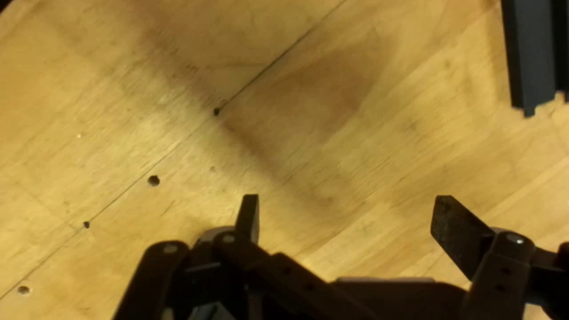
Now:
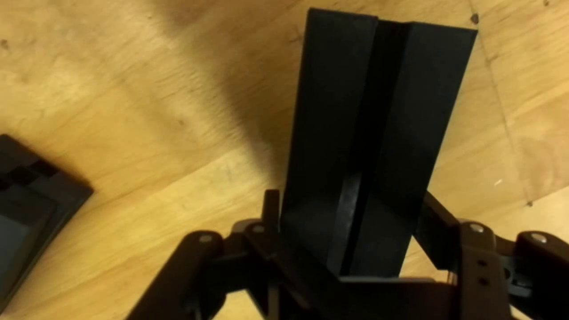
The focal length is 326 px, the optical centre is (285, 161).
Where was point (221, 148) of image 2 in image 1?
[358, 213]
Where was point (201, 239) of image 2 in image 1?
on the gripper
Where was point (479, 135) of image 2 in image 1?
[551, 169]
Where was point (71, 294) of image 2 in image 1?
out of view
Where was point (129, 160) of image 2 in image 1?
[292, 233]
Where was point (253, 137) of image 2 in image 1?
[382, 201]
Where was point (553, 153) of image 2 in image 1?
out of view
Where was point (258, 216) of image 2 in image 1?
[388, 259]
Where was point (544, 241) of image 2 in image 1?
on the gripper
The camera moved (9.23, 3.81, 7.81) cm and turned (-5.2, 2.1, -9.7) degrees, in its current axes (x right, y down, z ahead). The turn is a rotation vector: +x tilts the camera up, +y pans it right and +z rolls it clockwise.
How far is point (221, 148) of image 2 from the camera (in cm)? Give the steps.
Match in image 1: (358, 213)
Lens distortion: small
Corrected for the turn = (358, 213) rotated by (5.2, -2.1, 9.7) degrees = (338, 193)
Shift in x = 338 - 221 = 117 px
Pixels from centre = 338 - 285 = 53 px
Depth = (focal length * move right - pixels from centre * move ahead) / shift = (326 * 9.23 - 53 * 7.81) / 117 = (3008.98 - 413.93) / 117 = 2595.05 / 117 = 22.2 cm
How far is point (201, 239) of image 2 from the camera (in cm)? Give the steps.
Match in image 1: it moves with the camera, so can't triangulate
Estimated depth: about 11.2 cm
